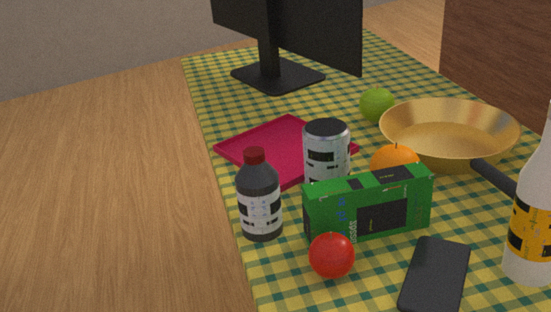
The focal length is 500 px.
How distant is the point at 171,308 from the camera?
5.292 feet

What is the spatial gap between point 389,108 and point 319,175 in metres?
0.266

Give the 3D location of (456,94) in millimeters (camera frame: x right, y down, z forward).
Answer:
(401, -137, 1099)

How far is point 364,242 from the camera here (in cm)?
69.9

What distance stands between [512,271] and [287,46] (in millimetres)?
744

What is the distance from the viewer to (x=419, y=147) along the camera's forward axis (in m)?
0.905

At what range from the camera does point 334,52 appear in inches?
40.97

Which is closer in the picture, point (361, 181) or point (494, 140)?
point (361, 181)

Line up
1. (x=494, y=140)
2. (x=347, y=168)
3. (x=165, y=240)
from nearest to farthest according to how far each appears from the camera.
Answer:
(x=347, y=168) → (x=494, y=140) → (x=165, y=240)

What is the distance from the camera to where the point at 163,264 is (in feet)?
5.893

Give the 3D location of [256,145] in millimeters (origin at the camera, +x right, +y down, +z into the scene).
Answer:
(-36, -21, 962)

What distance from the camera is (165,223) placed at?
6.591 ft

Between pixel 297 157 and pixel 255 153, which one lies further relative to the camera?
pixel 297 157

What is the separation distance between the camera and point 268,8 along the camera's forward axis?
115.1cm

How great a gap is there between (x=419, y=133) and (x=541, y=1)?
567 mm

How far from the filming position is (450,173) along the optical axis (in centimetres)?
82.3

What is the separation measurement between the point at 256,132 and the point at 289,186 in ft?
0.701

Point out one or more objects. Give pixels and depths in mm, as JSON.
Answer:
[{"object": "box", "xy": [369, 203], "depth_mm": 668}, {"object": "monitor", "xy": [294, 30], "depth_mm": 1131}, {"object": "bottle", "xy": [259, 197], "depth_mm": 676}]
